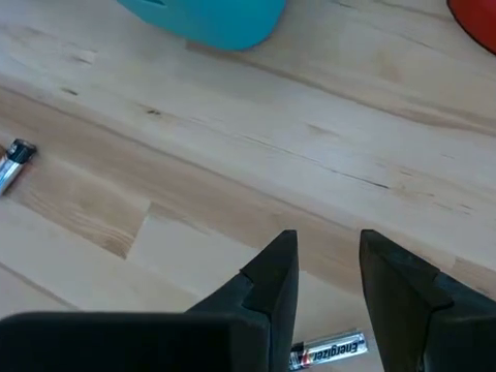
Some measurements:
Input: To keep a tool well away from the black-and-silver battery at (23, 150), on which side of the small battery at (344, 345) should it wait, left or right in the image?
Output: Right
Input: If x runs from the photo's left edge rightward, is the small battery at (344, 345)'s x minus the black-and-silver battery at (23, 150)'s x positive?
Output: Yes
